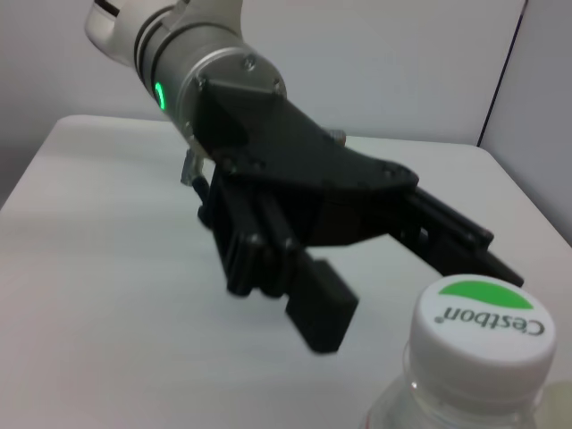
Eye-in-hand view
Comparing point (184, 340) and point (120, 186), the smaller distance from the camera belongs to point (184, 340).
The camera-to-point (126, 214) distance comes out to 51.5 centimeters.
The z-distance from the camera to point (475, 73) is 74.9 centimeters.
